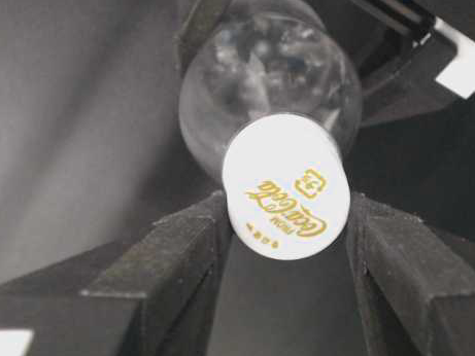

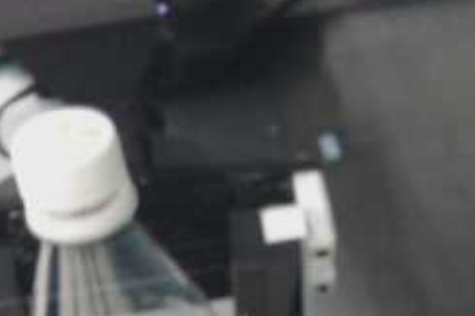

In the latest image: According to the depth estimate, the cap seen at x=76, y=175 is 14 inches from the camera.
